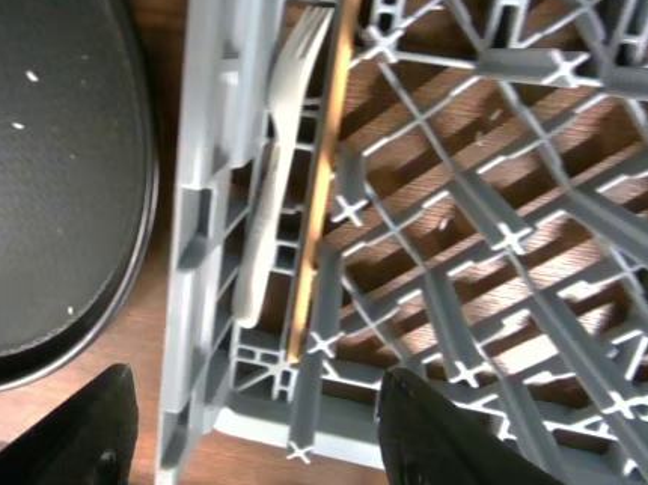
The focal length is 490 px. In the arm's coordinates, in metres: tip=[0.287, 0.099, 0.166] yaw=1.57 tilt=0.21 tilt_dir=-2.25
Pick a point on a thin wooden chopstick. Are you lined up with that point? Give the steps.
Thin wooden chopstick: at (320, 190)
Where the gripper would land: (311, 195)
Error right in the image ≈ 0.004 m
Error up in the image ≈ 0.002 m
Image right, in the arm's axes = (cos(yaw), sin(yaw)) = (cos(1.57), sin(1.57)) = (0.001, 1.000)
Image up, in the arm's axes = (-sin(yaw), cos(yaw)) = (-1.000, 0.001)
Move = error right × image right + error up × image up = 0.004 × (0.001, 1.000) + 0.002 × (-1.000, 0.001) = (-0.002, 0.004) m
Goal = tip + move = (0.287, 0.099) + (-0.002, 0.004) = (0.285, 0.103) m
Distance to move = √((-0.002)² + 0.004²) = 0.004 m
Lined up (within 0.02 m)? 0.004 < 0.02, so yes
